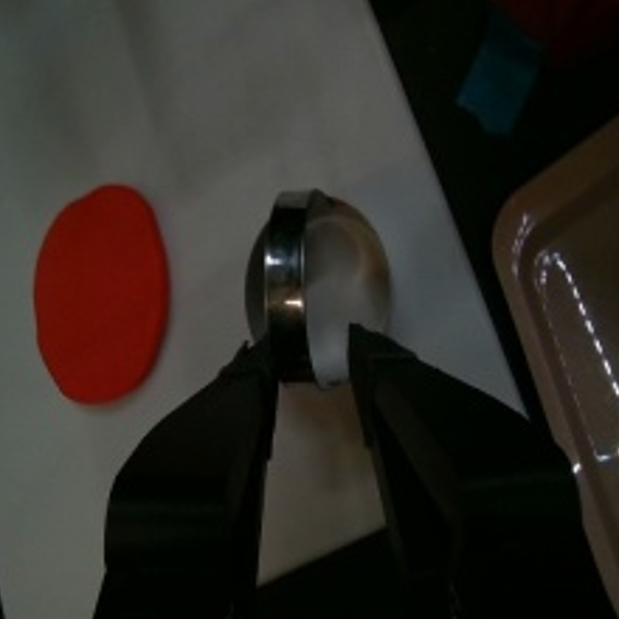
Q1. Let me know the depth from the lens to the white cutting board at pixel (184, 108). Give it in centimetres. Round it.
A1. 20cm

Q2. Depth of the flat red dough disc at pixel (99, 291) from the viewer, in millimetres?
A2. 203mm

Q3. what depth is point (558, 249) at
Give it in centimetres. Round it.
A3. 17cm

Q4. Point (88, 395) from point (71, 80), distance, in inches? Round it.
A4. 5in

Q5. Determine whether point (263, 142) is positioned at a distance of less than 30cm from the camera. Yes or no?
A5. yes

